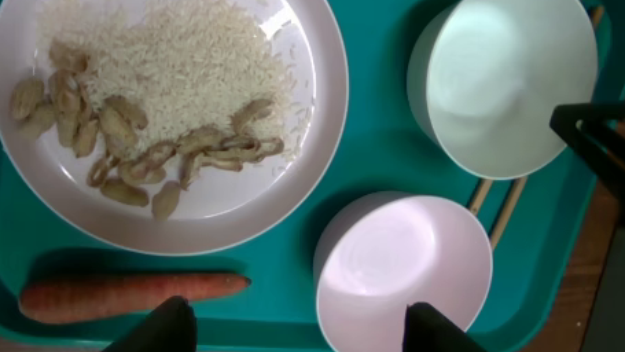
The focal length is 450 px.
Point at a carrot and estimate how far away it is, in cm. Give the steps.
Position in the image: (62, 299)
Opposite edges: (19, 301), (235, 294)
Span in pixels = sqrt((235 - 19)^2 + (301 - 294)^2) = 216 px
Actual span ≈ 11.9 cm
Distance from the camera = focal length * actual span / span in pixels = 450 * 11.9 / 216 = 24.8 cm
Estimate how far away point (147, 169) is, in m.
0.250
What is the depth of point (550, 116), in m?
0.291
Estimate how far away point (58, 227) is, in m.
0.257
